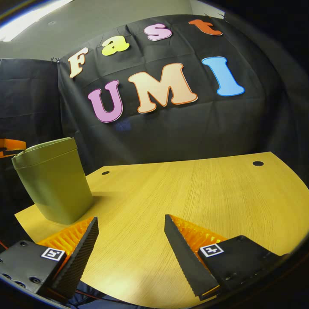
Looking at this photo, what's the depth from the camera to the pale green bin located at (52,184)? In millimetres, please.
Roughly 285 mm.

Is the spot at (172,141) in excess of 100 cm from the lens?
No.

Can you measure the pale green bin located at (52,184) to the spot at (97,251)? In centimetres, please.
22.1 cm or so.

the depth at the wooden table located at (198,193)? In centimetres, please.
Approximately 39.2 cm.

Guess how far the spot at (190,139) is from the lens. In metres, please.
Somewhere near 0.746 m.

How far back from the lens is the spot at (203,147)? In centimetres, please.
Close to 73.1 cm.

